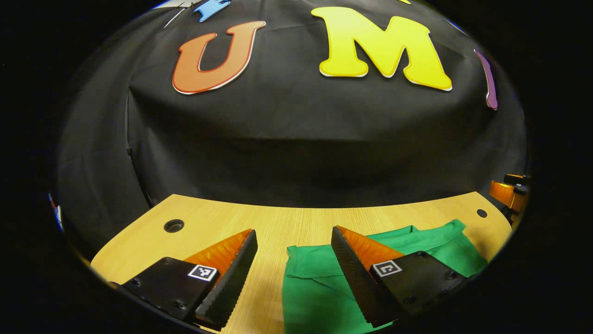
what is distance of the spot at (387, 99) to the camera
I need it in centimetres. 22.9
what is distance of the spot at (385, 258) to the camera
I need it in centimetres. 6.9
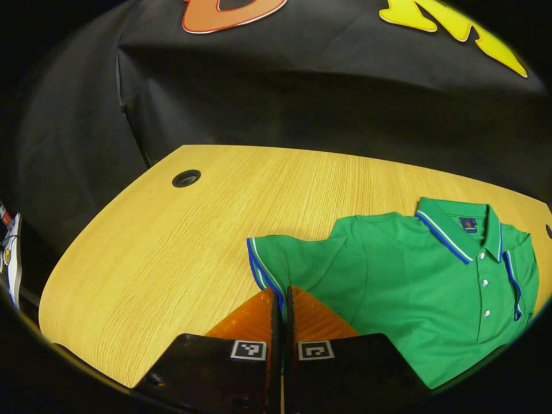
what is distance of the spot at (228, 252) to the camera
I need it in centimetres. 21.5
what is distance of the sleeve at (285, 261) to the camera
I need it in centimetres. 17.2
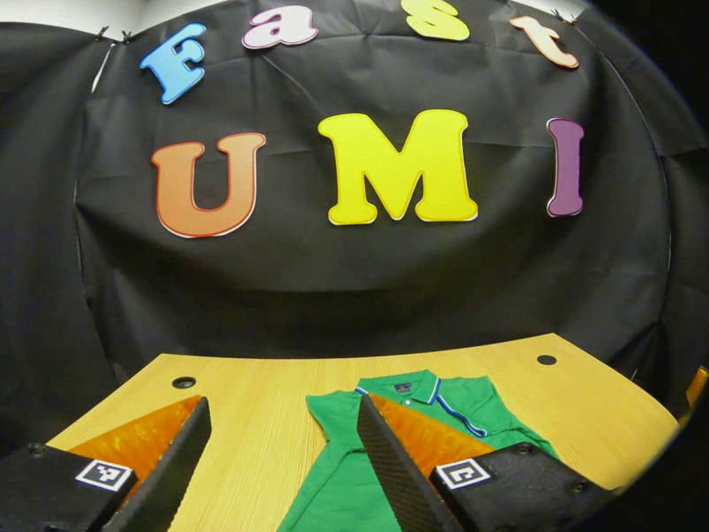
what is distance of the wooden table at (253, 400) to the camera
I need it in centimetres. 45.3
what is distance of the spot at (60, 356) to the camera
I need it in centimetres. 39.9
